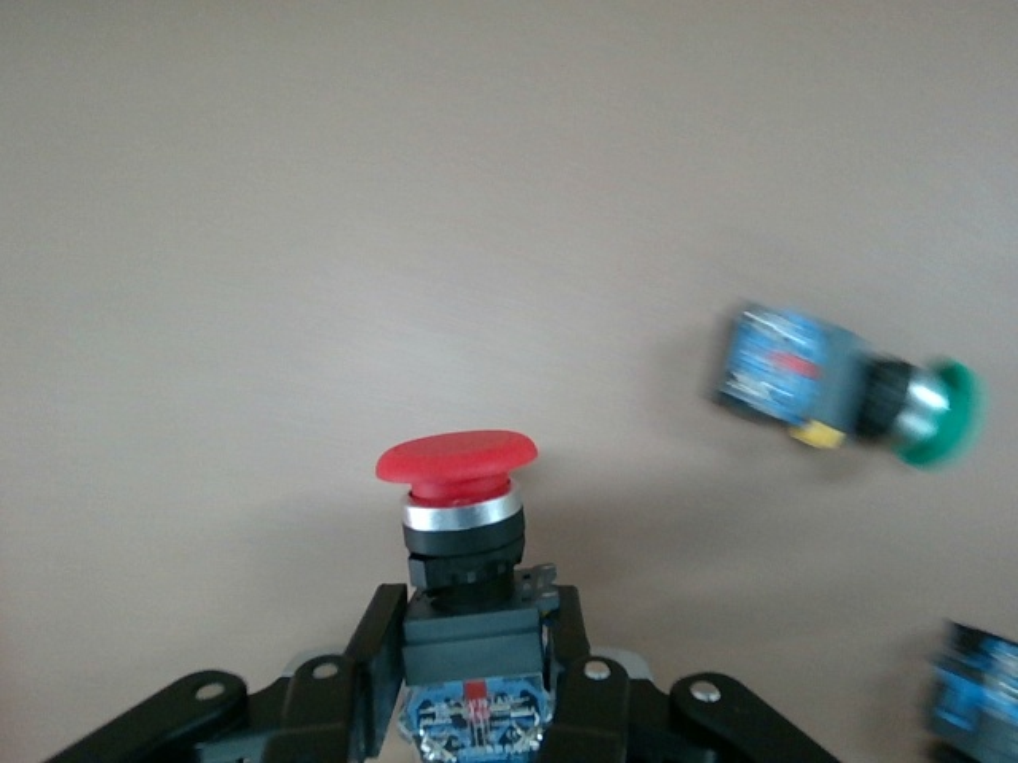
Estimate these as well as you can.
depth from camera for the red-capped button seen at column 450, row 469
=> 5.7 inches, roughly.
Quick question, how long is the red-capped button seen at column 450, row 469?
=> 1.5 inches or so.
